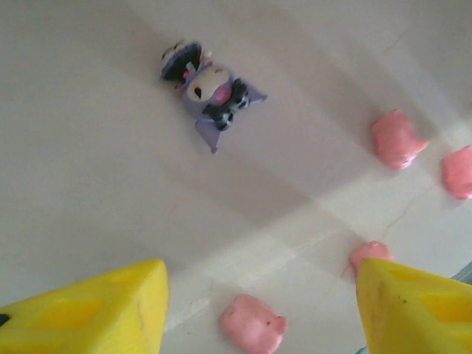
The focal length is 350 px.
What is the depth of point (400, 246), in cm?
29.7
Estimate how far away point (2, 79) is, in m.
0.189
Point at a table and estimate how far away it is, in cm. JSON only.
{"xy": [82, 158], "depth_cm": 20.2}
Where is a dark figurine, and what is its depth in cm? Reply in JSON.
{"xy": [208, 95], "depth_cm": 20.3}
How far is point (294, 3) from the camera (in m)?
0.268
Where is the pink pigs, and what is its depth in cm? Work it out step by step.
Location: (397, 138)
Endpoints: (379, 120), (412, 161)
Size in pixels = sqrt((412 - 379)^2 + (161 - 120)^2) = 53 px
True size ≈ 4.2 cm
Distance = focal length * true size / size in pixels = 350 * 4.2 / 53 = 27.7 cm
